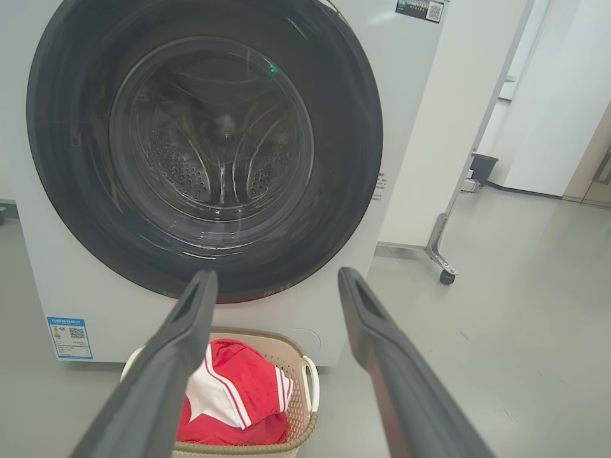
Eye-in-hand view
Checking: how far is the white washing machine at (412, 95) from the red clothes at (236, 397)?
[A] 51.1 centimeters
[B] 24.5 centimeters
[C] 222.3 centimeters
[D] 106.6 centimeters
A
what depth is the white washing machine at (412, 95) at
[A] 47.2 centimeters
[B] 66.4 centimeters
A
At what distance from the camera does the red clothes at (236, 397) appear?
[A] 43.3 centimeters
[B] 13.1 centimeters
[C] 23.8 centimeters
A
Find the depth of the point at (44, 142).
[A] 77.4 centimeters
[B] 161.4 centimeters
[C] 336.6 centimeters
[D] 37.1 centimeters
D
Is the camera closer to the point at (198, 423) than to the point at (70, 46)?
[A] No
[B] Yes
A
Nearer to camera: the point at (356, 170), or the point at (149, 324)?
[A] the point at (149, 324)
[B] the point at (356, 170)
B
Report the point-to-point distance between the point at (415, 91) and the point at (70, 46).
[A] 11.8 centimeters
[B] 23.3 centimeters
[C] 45.9 centimeters
C
